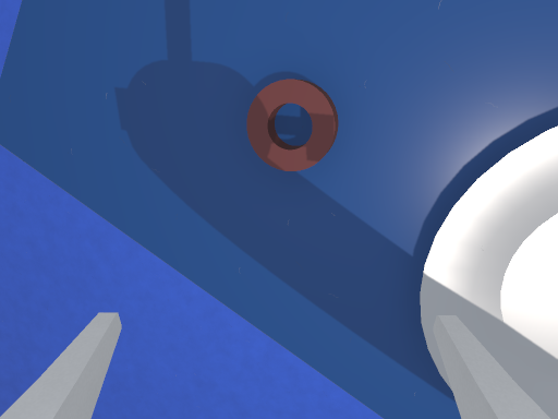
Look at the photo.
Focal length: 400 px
Find the distance between the point at x=204, y=314 and the camera. Give it in millimetres.

1397 mm

Find the distance between the point at x=435, y=33 and the camera. Give it in millimetres.

257 mm

Find the distance between the point at x=499, y=191 and the camera. Give it in millimetres.

261 mm

Find the distance between the point at x=19, y=277 and the camera. Give it in millimetres.

1570 mm

Find the distance between the point at x=152, y=267 and the camera. Give it in millimetres.

1394 mm

Find the distance between the point at x=549, y=163 and the camera. Give it in millimetres.

250 mm

Q: distance between the point at x=152, y=267 and the point at x=204, y=314 in millimetres?

243 mm

Find the distance between the point at x=375, y=275 and the camera. Give it in millimetres.

316 mm

